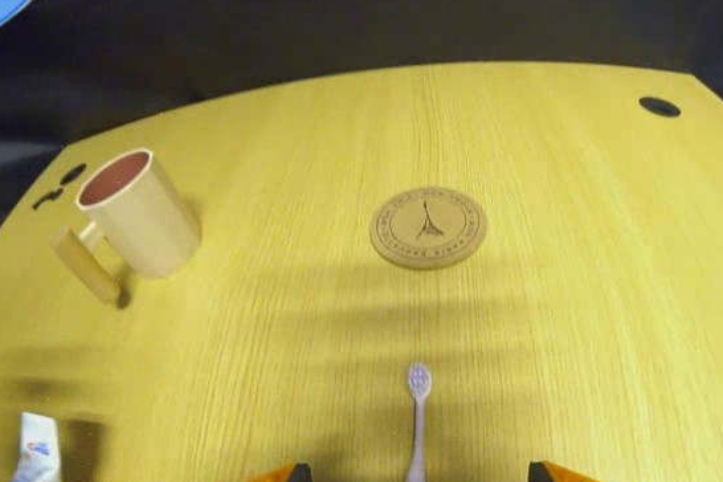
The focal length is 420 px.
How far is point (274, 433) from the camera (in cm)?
24.5
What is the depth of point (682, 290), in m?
0.270
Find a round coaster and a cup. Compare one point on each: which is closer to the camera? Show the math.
Round coaster: at (431, 220), depth ≈ 34.1 cm
Cup: at (130, 203), depth ≈ 28.1 cm
Comparison: 28.1 < 34.1
Answer: cup
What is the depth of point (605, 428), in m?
0.222
